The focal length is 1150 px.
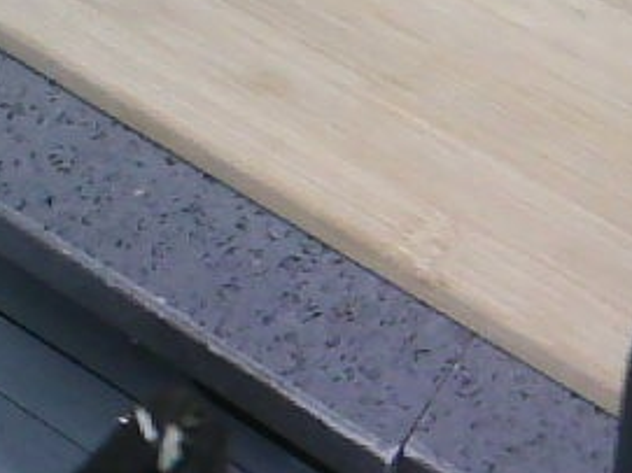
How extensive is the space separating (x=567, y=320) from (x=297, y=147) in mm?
88

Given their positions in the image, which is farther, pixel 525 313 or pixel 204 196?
pixel 204 196

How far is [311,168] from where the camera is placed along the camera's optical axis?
1.043 ft

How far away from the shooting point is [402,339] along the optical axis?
1.023ft

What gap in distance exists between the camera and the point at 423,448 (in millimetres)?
298

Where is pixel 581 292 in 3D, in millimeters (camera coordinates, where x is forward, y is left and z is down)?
(300, -70, 15)

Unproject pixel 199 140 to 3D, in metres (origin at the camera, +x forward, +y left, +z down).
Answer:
(0.325, 0.033, -0.027)

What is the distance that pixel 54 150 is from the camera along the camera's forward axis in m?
0.339

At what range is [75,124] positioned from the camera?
13.51 inches

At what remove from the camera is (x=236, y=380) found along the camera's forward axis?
318 mm

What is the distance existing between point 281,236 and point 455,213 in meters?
0.050

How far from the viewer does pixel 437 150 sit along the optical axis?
0.319 m

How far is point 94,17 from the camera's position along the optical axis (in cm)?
34.2

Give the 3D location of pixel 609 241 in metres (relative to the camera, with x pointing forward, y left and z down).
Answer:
(0.306, -0.079, 0.001)

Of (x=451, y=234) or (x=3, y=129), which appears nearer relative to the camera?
(x=451, y=234)

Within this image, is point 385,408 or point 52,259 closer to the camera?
point 385,408

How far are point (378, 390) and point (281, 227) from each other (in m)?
0.055

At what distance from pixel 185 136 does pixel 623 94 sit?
0.416 ft

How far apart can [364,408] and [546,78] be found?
109mm

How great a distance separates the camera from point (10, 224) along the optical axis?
332 mm

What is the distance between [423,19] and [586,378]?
0.118 metres
